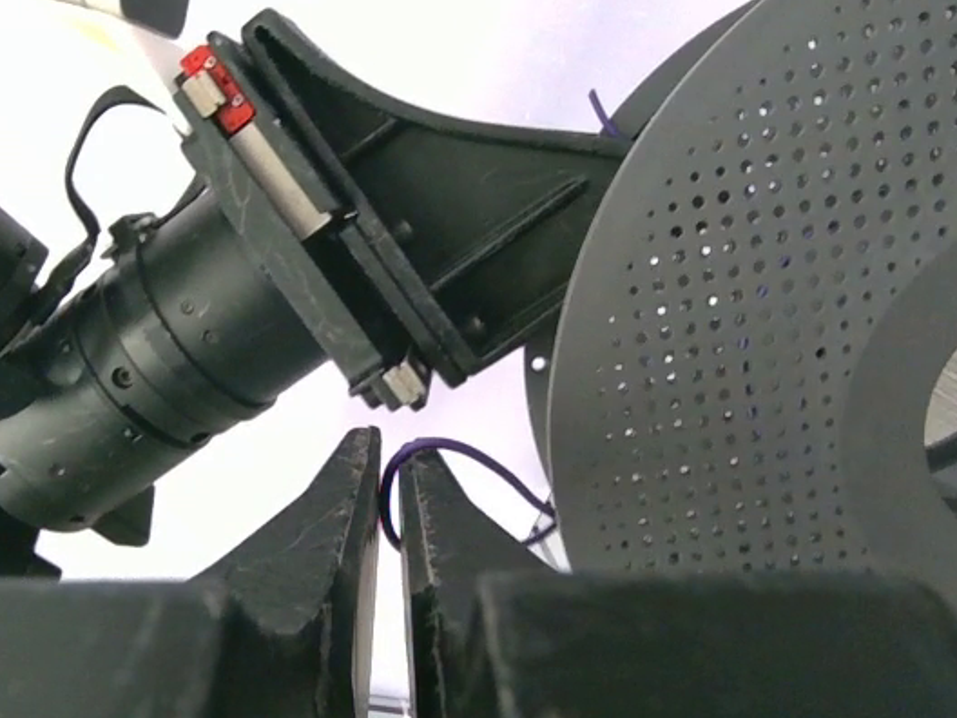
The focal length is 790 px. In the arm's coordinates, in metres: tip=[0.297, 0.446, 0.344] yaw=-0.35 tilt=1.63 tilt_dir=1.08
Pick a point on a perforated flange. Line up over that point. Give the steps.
Perforated flange: pixel (771, 330)
Where the gripper would land: (562, 503)
Error right in the picture ≈ 0.047 m
Error up in the picture ≈ 0.011 m
Picture right, in the arm's axes = (cos(yaw), sin(yaw)) = (cos(-0.35), sin(-0.35)) = (0.939, -0.343)
Picture up, in the arm's axes = (-sin(yaw), cos(yaw)) = (0.343, 0.939)
Move = error right × picture right + error up × picture up = 0.047 × (0.939, -0.343) + 0.011 × (0.343, 0.939) = (0.048, -0.006) m
New position = tip + move = (0.297, 0.446) + (0.048, -0.006) = (0.345, 0.440) m
Distance to move = √(0.048² + (-0.006)²) = 0.048 m
Already lined up (within 0.02 m)? 0.048 ≥ 0.02, so no
